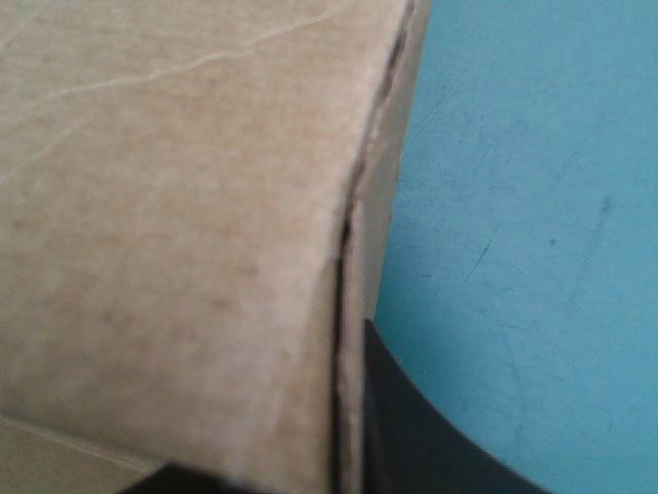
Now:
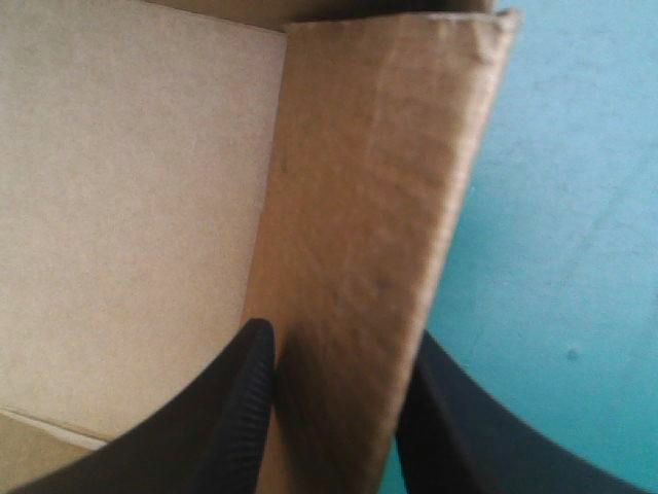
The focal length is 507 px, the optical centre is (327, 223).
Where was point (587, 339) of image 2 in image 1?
[562, 233]
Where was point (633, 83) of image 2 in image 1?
[580, 93]
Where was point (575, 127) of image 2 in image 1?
[551, 113]
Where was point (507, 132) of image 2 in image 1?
[514, 113]
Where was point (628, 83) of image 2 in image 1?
[578, 93]
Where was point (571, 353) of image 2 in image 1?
[552, 242]
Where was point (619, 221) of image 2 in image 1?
[577, 164]
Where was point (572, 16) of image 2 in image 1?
[547, 61]
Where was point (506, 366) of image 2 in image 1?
[512, 249]
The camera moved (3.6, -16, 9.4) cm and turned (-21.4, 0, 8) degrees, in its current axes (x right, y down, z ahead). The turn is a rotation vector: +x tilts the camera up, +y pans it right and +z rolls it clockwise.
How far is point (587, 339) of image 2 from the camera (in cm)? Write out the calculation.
Match in image 1: (562, 233)
Lens distortion: small
Without the rotation = (562, 233) rotated by (21.4, 0, -8) degrees = (566, -1)
Parallax in y = -1 - 339 = -340 px
Pixels from centre = -1 - 223 = -224 px
Depth = (focal length * move down - pixels from centre * move ahead) / parallax = (507 * (-16) - (-224) * 9.4) / (-340) = (-8112 - (-2105.6)) / (-340) = -6006.4 / (-340) = 17.7 cm
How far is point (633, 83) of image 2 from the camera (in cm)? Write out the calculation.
Match in image 1: (580, 93)
Lens distortion: small
Without the rotation = (580, 93) rotated by (21.4, 0, -8) degrees = (593, -187)
Parallax in y = -187 - 83 = -270 px
Pixels from centre = -187 - 223 = -410 px
Depth = (focal length * move down - pixels from centre * move ahead) / parallax = (507 * (-16) - (-410) * 9.4) / (-270) = (-8112 - (-3854)) / (-270) = -4258 / (-270) = 15.8 cm
